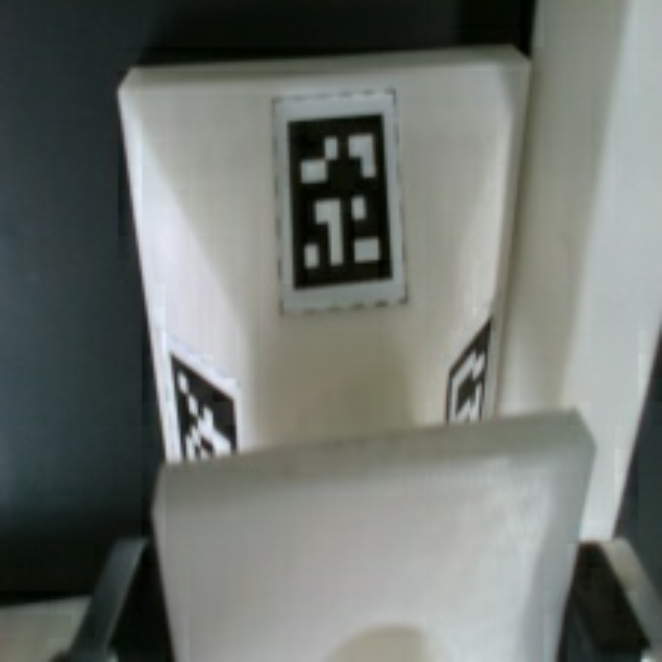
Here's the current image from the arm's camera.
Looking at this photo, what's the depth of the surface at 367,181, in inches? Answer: 3.7
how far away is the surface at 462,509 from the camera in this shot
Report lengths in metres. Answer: 0.070
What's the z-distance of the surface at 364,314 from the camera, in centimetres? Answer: 9.5
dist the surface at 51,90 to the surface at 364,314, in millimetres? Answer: 72
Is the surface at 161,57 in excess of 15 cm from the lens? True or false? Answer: false
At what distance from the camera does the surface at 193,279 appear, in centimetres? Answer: 9.4
